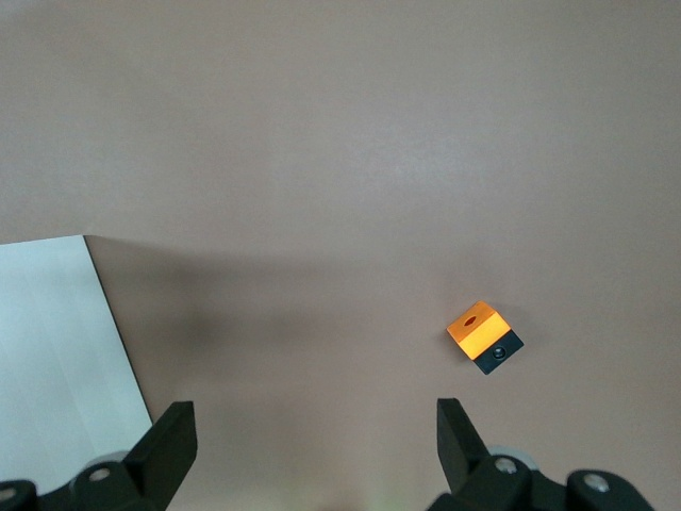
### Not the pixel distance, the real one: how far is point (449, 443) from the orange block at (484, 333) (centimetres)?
About 47.0 cm.

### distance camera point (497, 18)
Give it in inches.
About 23.4 in.

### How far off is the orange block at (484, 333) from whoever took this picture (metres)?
About 0.585 m.

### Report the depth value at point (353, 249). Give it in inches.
About 25.5 in.

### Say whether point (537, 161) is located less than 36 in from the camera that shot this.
Yes.

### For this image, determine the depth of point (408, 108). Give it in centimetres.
About 61.6 cm.

